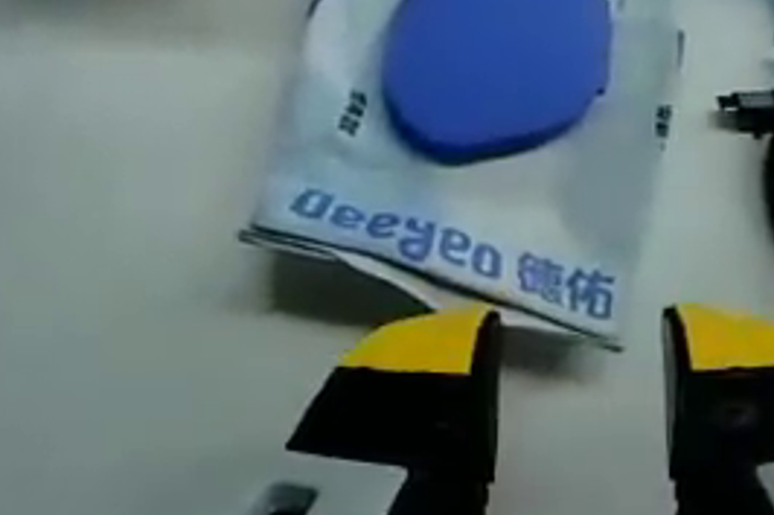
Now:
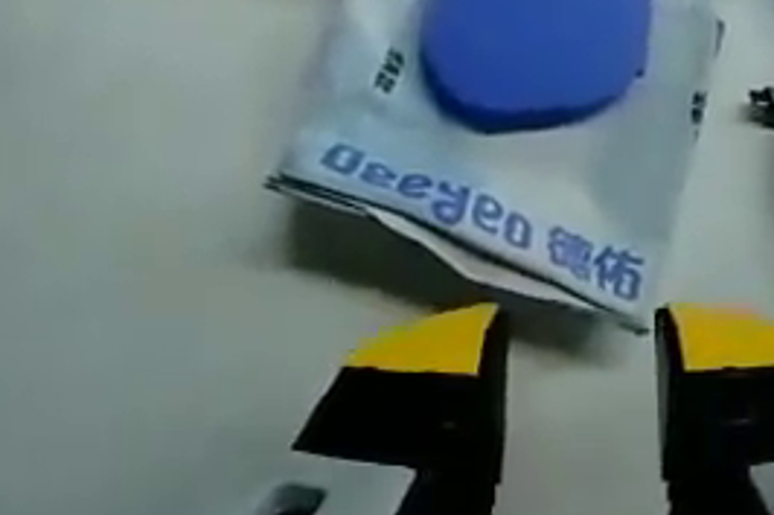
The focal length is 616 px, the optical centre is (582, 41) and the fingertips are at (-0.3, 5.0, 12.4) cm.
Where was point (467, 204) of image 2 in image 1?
[434, 238]
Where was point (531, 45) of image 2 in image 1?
[490, 73]
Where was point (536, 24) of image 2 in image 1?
[495, 52]
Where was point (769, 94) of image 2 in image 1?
[737, 98]
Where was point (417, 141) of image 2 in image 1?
[383, 180]
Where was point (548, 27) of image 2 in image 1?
[507, 54]
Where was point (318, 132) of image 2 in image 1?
[287, 179]
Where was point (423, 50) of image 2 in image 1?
[385, 88]
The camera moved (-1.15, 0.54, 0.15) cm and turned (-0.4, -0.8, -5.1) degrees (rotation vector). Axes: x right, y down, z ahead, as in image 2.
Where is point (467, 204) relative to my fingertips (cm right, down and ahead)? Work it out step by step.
Same point in image 1: (434, 238)
Lens distortion: too large to triangulate
Estimated depth ≈ 14.5 cm
Right of the camera ≈ -2.8 cm
Down from the camera ≈ 4.0 cm
From the fingertips = (right, down, depth) - fingertips = (-2.8, 4.0, 14.5) - (-0.3, 5.0, 12.4) = (-2.5, -1.0, 2.1) cm
Would the fingertips close on that exact spot? no
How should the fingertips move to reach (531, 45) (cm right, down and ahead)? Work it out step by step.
Same point in image 1: (490, 73)
Lens distortion: small
Without the rotation = (490, 73) rotated by (0.4, 0.8, 5.1) degrees = (497, 61)
Shift in x = 497 - 531 = -34 px
Pixels from centre = 497 - 582 = -85 px
Depth = (focal length · move right - pixels from centre · move ahead) / shift = (616 · (-1.15) - (-85) · 0.15) / (-34) = (-708.4 - (-12.75)) / (-34) = -695.65 / (-34) = 20.5 cm
Right of the camera = (x - centre x) · depth / focal length = (531 - 582) · 20.5 / 616 = -1.7 cm
Down from the camera = (y - centre y) · depth / focal length = (45 - 41) · 20.5 / 616 = 0.1 cm
From the fingertips = (right, down, depth) - fingertips = (-1.7, 0.1, 20.5) - (-0.3, 5.0, 12.4) = (-1.4, -4.9, 8.1) cm
Would the fingertips close on that exact spot? no
